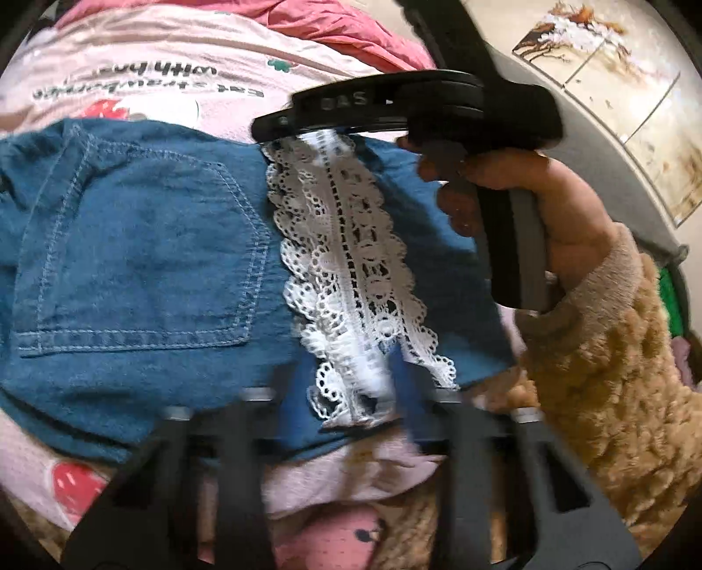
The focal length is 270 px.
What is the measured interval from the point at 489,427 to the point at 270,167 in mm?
169

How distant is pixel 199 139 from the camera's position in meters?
0.134

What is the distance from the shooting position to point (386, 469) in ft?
0.432

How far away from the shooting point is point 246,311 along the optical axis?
10.6 centimetres

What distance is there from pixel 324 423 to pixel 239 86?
30.4 centimetres

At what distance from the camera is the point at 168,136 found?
0.112 m

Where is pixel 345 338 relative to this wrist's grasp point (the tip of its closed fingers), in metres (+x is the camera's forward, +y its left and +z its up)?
(-0.005, 0.002, 0.007)

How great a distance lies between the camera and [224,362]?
0.092 metres

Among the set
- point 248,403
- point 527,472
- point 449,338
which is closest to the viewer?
point 527,472

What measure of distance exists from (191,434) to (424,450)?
6.9 cm

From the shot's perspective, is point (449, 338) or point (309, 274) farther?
point (449, 338)

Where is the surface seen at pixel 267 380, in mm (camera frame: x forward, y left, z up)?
(99, 33, -40)

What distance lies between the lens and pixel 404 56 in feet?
2.148

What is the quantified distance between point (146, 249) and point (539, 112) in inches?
6.78

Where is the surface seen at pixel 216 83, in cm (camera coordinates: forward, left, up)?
(19.6, 13.6, 20.0)

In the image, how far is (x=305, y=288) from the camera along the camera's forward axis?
125 mm

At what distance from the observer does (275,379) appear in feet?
0.297

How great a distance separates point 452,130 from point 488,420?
10.9 centimetres

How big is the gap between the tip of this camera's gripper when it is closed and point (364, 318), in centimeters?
1.8

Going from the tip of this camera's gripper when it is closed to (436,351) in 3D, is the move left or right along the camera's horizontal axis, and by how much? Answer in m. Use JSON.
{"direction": "right", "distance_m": 0.051}

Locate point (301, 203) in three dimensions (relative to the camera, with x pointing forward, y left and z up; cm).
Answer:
(14.8, 2.8, 4.4)

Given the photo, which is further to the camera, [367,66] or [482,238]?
[367,66]

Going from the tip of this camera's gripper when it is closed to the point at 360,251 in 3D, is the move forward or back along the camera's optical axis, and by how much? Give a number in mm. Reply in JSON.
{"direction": "forward", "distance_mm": 22}

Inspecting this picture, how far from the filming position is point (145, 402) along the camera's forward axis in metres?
0.063

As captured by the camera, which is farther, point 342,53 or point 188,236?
point 342,53

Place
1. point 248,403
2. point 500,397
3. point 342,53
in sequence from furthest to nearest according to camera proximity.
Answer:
point 342,53, point 500,397, point 248,403

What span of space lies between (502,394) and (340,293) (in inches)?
7.33
